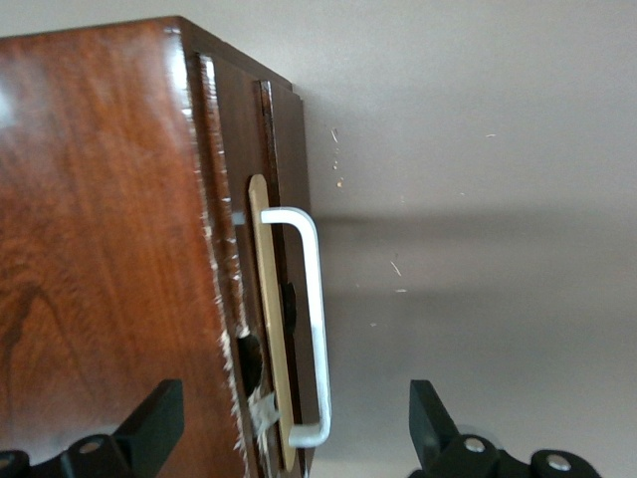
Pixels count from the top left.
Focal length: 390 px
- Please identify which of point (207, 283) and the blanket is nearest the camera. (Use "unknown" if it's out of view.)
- unknown
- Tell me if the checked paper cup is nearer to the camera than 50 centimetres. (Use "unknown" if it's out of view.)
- unknown
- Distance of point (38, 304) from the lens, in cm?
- around 20.2 centimetres
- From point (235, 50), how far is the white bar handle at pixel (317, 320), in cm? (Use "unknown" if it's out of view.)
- around 16.0 centimetres
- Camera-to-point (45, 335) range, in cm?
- around 20.6 centimetres
